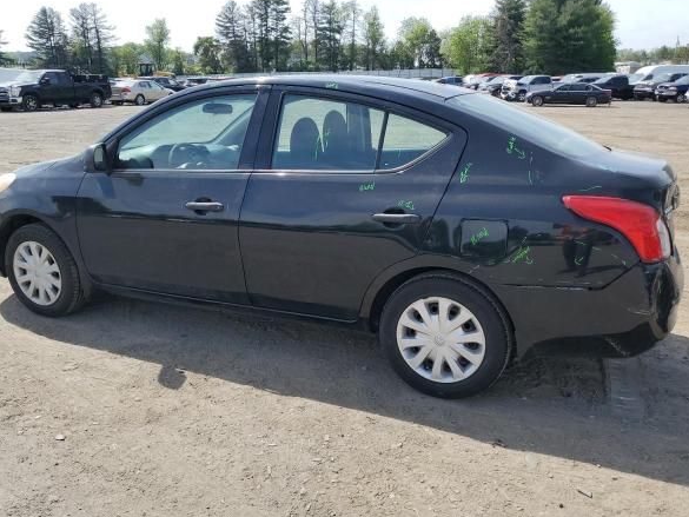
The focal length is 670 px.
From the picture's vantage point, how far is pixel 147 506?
2.85 m

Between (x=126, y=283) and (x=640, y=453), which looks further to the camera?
(x=126, y=283)

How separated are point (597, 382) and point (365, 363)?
1.37 metres

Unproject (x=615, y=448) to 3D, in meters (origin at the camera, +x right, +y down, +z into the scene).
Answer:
(1.31, 0.92, 3.25)

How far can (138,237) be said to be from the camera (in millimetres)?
4383

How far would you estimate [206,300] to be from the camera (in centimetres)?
429

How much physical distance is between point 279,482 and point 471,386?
1.19 metres

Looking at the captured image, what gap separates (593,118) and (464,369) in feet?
88.2

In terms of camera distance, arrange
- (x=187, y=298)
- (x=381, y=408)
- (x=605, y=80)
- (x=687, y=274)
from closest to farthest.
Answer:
(x=381, y=408)
(x=187, y=298)
(x=687, y=274)
(x=605, y=80)

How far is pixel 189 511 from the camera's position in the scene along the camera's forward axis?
2827 millimetres

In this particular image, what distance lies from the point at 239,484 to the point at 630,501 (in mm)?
1701

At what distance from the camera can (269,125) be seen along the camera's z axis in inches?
160

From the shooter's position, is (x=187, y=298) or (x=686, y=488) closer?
(x=686, y=488)

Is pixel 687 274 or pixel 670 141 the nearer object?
pixel 687 274

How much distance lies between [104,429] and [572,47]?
8246 centimetres

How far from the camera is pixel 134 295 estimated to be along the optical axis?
458cm

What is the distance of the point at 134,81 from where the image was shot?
39734 millimetres

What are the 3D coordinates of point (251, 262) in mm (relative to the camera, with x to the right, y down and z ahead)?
(-560, 21, 4030)

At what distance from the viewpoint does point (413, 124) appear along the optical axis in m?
3.70

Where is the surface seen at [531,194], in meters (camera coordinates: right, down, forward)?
(0.93, -0.32, 3.35)

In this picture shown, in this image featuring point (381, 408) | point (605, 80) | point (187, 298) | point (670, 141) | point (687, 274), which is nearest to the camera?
point (381, 408)

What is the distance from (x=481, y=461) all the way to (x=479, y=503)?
324mm

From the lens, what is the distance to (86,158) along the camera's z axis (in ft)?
14.7
